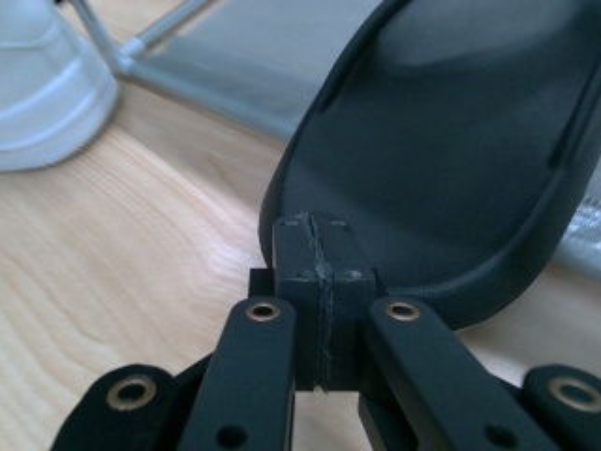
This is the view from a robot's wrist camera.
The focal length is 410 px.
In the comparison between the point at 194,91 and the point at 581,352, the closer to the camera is the point at 581,352.
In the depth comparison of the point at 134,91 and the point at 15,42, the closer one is the point at 15,42.
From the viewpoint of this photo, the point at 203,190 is 19 cm away.
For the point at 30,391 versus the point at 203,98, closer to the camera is the point at 30,391.
